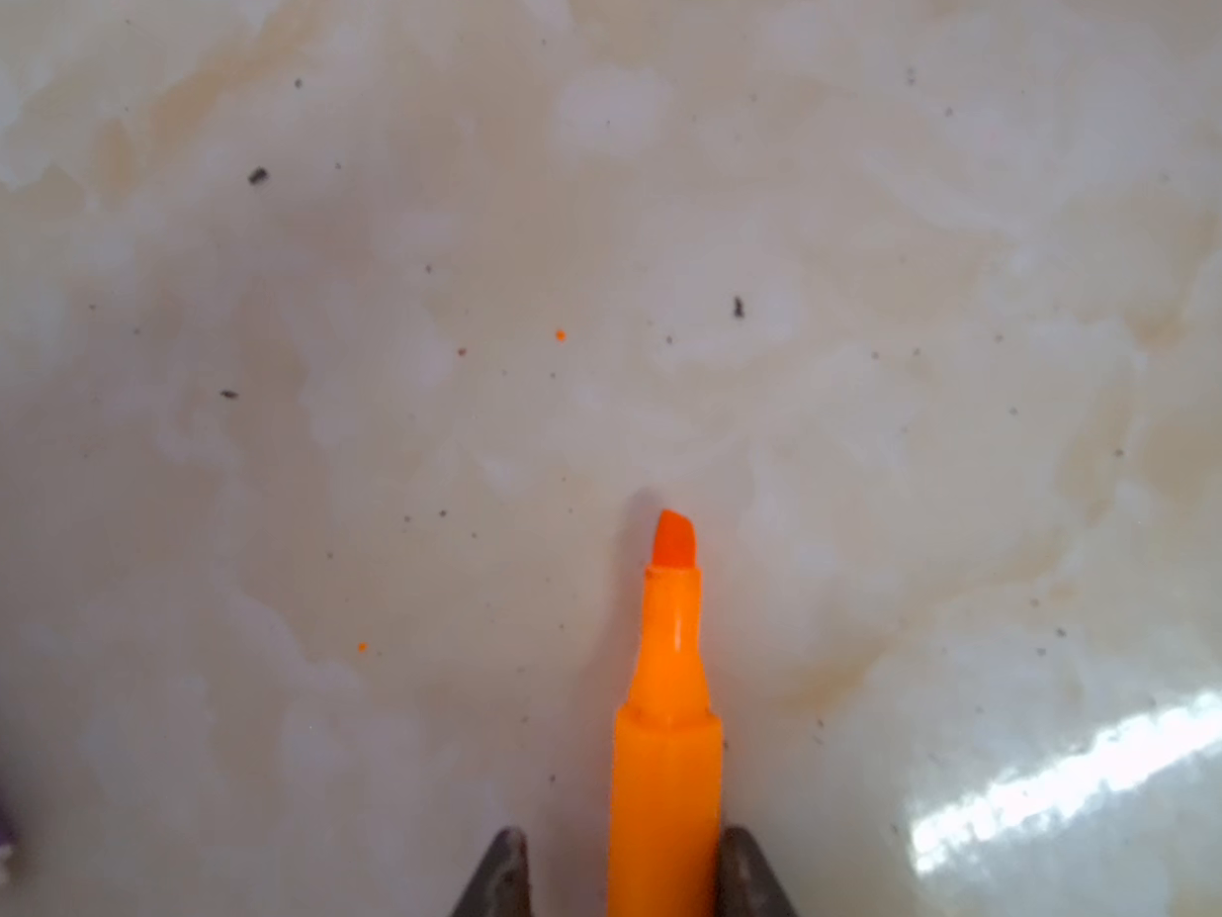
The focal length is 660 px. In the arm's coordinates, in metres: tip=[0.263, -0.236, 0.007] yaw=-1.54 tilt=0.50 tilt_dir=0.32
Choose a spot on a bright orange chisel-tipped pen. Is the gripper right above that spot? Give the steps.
Bright orange chisel-tipped pen: at (664, 800)
Going straight down, the gripper lands at: (610, 873)
Gap right in the picture ≈ 0.008 m
Gap up in the picture ≈ 0.013 m
Picture right, in the arm's axes = (cos(yaw), sin(yaw)) = (cos(-1.54), sin(-1.54)) = (0.031, -1.000)
Picture up, in the arm's axes = (-sin(yaw), cos(yaw)) = (1.000, 0.031)
Move = gap right * picture right + gap up * picture up = 0.008 * (0.031, -1.000) + 0.013 * (1.000, 0.031) = (0.013, -0.008) m
New position = tip + move = (0.263, -0.236) + (0.013, -0.008) = (0.276, -0.244) m
Length of the move = sqrt(0.013^2 + (-0.008)^2) = 0.015 m
Lined up (within 0.02 m)? 0.015 < 0.02, so yes
